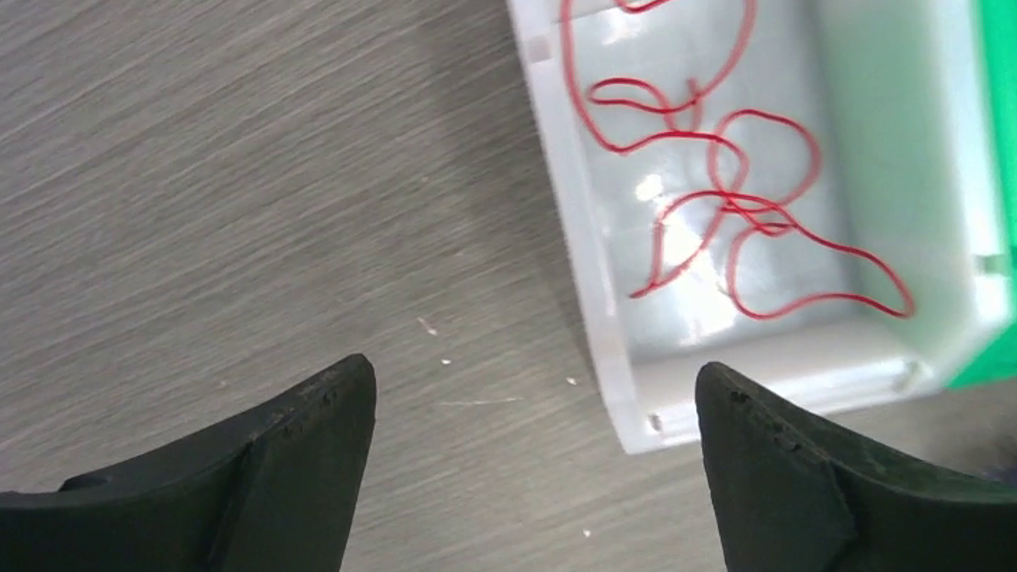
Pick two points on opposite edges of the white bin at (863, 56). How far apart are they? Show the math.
Physical size: about 12.1 cm
Opposite edges: (557, 203), (987, 116)
Size in pixels = sqrt((987 - 557)^2 + (203 - 116)^2) = 439 px
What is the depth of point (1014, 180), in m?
0.168
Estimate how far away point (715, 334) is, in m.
0.258
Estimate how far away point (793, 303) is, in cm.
25.3
